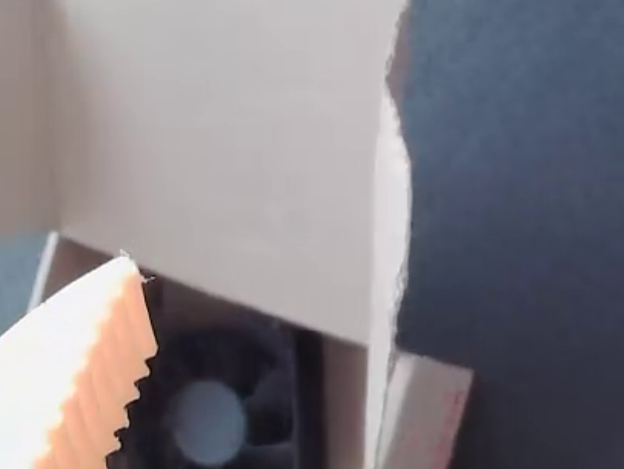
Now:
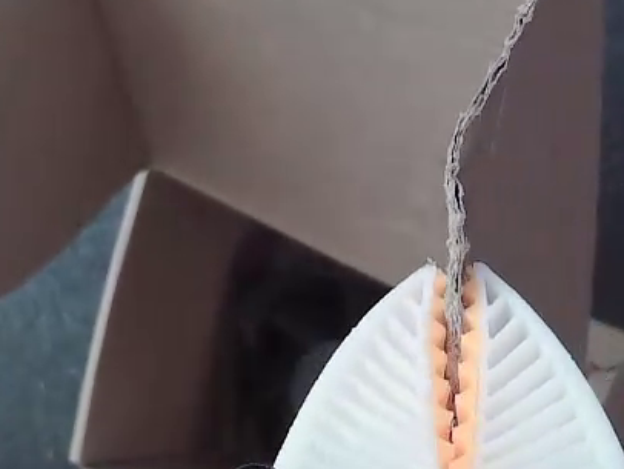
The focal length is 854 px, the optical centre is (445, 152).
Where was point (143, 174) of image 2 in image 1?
[54, 236]
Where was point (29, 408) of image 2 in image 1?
out of view
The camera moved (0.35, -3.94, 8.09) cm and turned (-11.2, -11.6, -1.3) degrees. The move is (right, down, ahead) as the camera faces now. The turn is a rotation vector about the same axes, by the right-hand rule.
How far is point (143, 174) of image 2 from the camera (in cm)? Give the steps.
Match in image 1: (54, 236)
Lens distortion: too large to triangulate
Estimated depth ≈ 26.4 cm
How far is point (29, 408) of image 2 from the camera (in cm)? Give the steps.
Match in image 1: out of view, so can't triangulate
Estimated depth ≈ 42.4 cm
